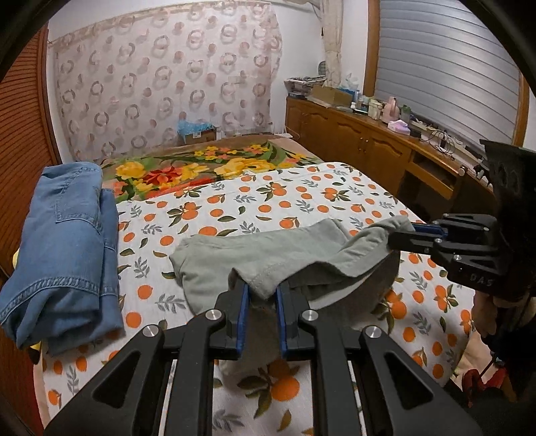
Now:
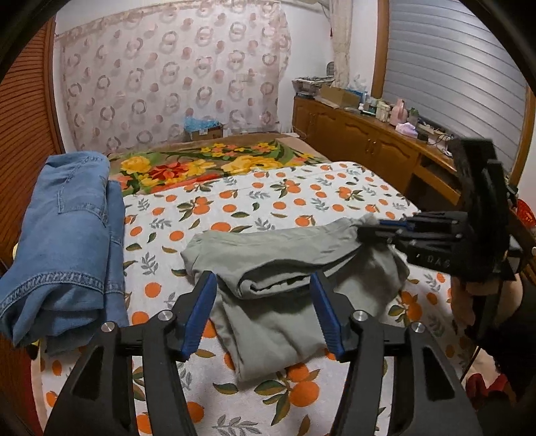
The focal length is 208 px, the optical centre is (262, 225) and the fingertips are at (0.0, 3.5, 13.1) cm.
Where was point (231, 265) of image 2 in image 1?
[216, 267]
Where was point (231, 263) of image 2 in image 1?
[216, 265]
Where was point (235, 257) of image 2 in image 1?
[220, 259]
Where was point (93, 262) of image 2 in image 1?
[89, 267]
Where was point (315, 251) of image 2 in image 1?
[298, 252]
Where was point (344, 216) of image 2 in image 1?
[328, 216]
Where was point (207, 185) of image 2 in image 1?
[196, 191]
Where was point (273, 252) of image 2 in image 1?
[257, 254]
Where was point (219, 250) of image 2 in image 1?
[205, 253]
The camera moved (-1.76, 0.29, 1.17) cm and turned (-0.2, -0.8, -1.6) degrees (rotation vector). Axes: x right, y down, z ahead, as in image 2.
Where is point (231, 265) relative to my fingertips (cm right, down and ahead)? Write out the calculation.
Match in image 1: (216, 267)
Lens distortion: too large to triangulate
Depth ~ 19.6 cm
Right of the camera = (x - centre x) * depth / focal length = (231 - 262) * 19.6 / 208 = -2.9 cm
Down from the camera = (y - centre y) * depth / focal length = (265 - 225) * 19.6 / 208 = 3.8 cm
Offset = (right, down, depth) - fingertips = (-2.9, 3.8, 19.6) - (0.0, 3.5, 13.1) = (-2.9, 0.3, 6.5) cm
If I closed now, would that point be between the fingertips? no
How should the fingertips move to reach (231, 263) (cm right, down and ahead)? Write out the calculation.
Match in image 1: (216, 265)
Lens distortion: too large to triangulate
Depth ~ 19.7 cm
Right of the camera = (x - centre x) * depth / focal length = (231 - 262) * 19.7 / 208 = -2.9 cm
Down from the camera = (y - centre y) * depth / focal length = (263 - 225) * 19.7 / 208 = 3.6 cm
Offset = (right, down, depth) - fingertips = (-2.9, 3.6, 19.7) - (0.0, 3.5, 13.1) = (-2.9, 0.1, 6.6) cm
If I closed now, would that point be between the fingertips? no
